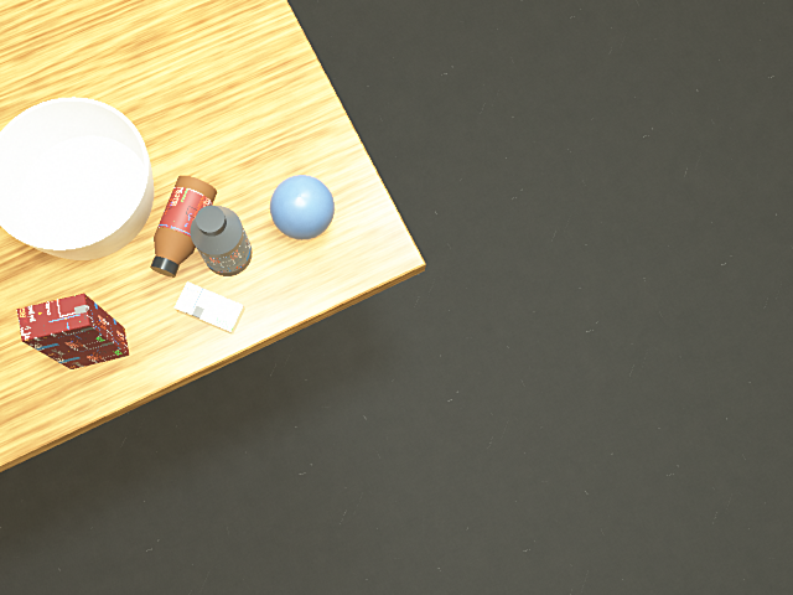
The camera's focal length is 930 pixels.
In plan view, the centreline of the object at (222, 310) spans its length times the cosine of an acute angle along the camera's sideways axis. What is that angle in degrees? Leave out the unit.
23

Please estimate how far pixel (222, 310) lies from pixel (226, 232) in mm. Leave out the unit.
106

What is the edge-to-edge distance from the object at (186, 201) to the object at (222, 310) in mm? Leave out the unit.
14

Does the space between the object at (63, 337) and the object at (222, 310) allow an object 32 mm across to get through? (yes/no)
yes

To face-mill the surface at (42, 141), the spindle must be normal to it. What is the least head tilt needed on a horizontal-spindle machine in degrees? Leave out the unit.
11

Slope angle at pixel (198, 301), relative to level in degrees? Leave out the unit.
0

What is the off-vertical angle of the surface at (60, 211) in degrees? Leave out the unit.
90

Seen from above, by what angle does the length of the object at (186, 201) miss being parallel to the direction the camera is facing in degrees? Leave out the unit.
14

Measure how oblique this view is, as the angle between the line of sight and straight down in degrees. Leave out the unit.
15

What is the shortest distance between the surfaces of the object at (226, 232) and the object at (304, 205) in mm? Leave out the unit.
33

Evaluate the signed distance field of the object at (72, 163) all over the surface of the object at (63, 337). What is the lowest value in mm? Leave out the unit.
78

